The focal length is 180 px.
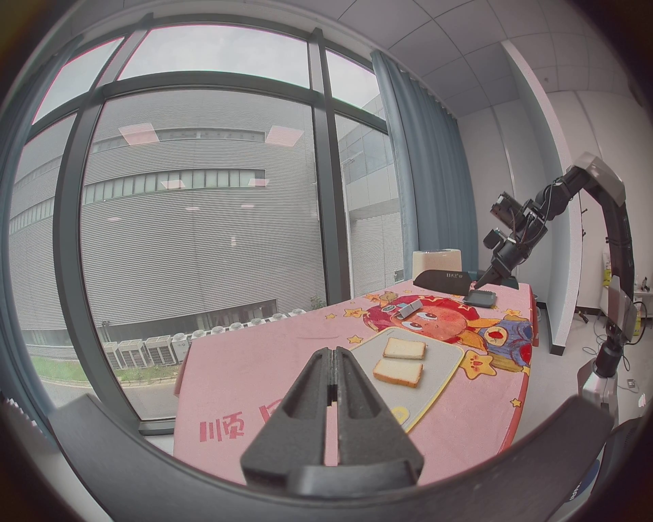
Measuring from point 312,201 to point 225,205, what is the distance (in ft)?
1.68

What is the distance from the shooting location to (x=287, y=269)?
40.28 inches

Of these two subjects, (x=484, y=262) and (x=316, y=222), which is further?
(x=484, y=262)

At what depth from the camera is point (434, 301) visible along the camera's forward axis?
1.842 ft

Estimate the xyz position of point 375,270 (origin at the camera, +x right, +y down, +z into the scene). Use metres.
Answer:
(0.387, 0.078, 1.367)

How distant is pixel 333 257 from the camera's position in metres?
1.04

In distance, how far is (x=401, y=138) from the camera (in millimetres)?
1112

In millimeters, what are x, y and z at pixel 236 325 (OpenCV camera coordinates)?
(-498, 358, 879)

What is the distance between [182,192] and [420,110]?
2097mm

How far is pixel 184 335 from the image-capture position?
0.72 metres

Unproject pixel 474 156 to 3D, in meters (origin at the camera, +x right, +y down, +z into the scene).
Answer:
(2.217, -1.551, 1.898)

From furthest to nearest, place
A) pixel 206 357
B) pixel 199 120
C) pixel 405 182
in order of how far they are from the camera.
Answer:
pixel 405 182, pixel 199 120, pixel 206 357

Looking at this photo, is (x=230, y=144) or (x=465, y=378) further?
(x=230, y=144)

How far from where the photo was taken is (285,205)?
989 millimetres

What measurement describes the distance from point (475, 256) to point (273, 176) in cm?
269.8

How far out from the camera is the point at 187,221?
0.72 metres

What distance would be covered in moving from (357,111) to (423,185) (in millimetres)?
825

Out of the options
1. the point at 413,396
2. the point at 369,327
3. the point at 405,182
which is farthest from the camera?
the point at 405,182

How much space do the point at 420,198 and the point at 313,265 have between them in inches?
36.38

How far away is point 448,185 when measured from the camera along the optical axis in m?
1.56

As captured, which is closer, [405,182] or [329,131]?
[329,131]

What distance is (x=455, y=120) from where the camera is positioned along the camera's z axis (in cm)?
194.0

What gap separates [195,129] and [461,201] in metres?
2.57
